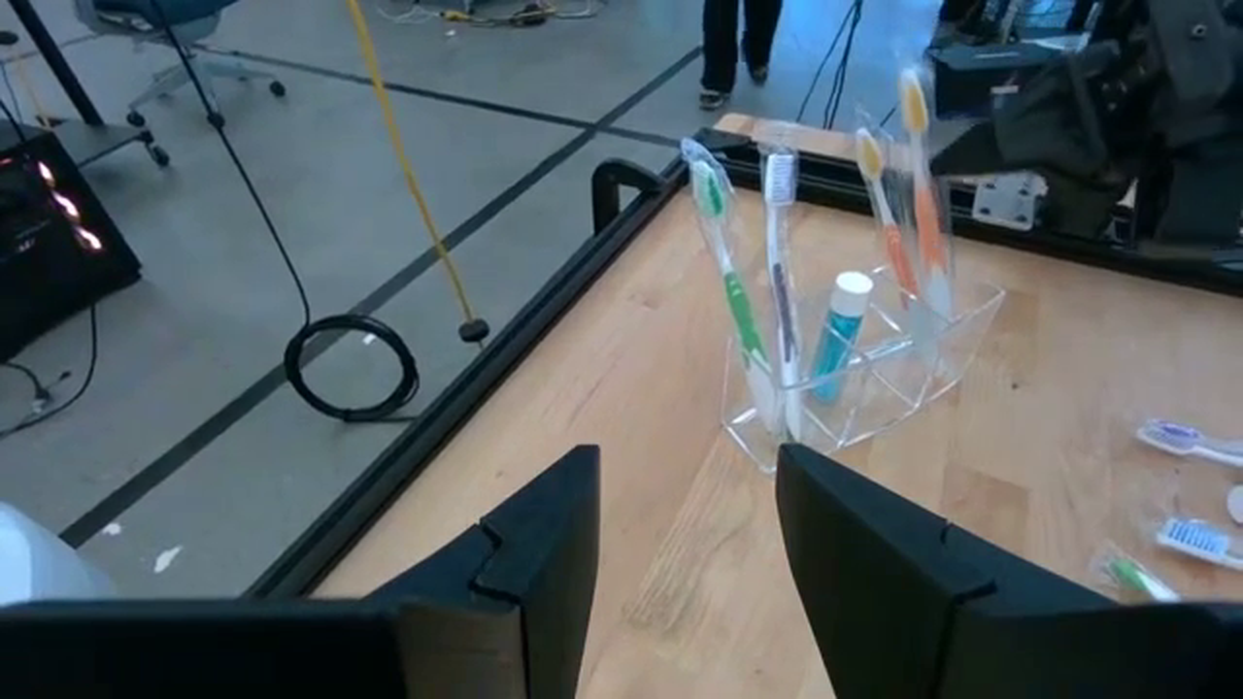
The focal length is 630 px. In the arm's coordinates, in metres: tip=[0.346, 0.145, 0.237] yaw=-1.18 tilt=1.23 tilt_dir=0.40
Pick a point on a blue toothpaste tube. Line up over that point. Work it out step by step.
Blue toothpaste tube: pixel (839, 336)
Going straight down, the gripper lands: below the image
Offset right in the image ≈ 0.114 m
Offset up in the image ≈ 0.224 m
Image right, in the arm's axes = (cos(yaw), sin(yaw)) = (cos(-1.18), sin(-1.18)) = (0.381, -0.925)
Image up, in the arm's axes = (-sin(yaw), cos(yaw)) = (0.925, 0.381)
Move = offset right · image right + offset up · image up = 0.114 · (0.381, -0.925) + 0.224 · (0.925, 0.381) = (0.251, -0.020) m
Target = tip + move = (0.346, 0.145) + (0.251, -0.020) = (0.597, 0.125) m
Distance to move = √(0.251² + (-0.020)²) = 0.252 m
Already lined up (within 0.02 m)? 0.252 ≥ 0.02, so no
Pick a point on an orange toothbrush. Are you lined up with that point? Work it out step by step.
Orange toothbrush: pixel (923, 185)
Going straight down, the gripper lands: below the image
Offset right in the image ≈ 0.161 m
Offset up in the image ≈ 0.270 m
Image right, in the arm's axes = (cos(yaw), sin(yaw)) = (cos(-1.18), sin(-1.18)) = (0.381, -0.925)
Image up, in the arm's axes = (-sin(yaw), cos(yaw)) = (0.925, 0.381)
Move = offset right · image right + offset up · image up = 0.161 · (0.381, -0.925) + 0.270 · (0.925, 0.381) = (0.311, -0.046) m
Target = tip + move = (0.346, 0.145) + (0.311, -0.046) = (0.657, 0.099) m
Distance to move = √(0.311² + (-0.046)²) = 0.314 m
Lined up (within 0.02 m)? 0.314 ≥ 0.02, so no
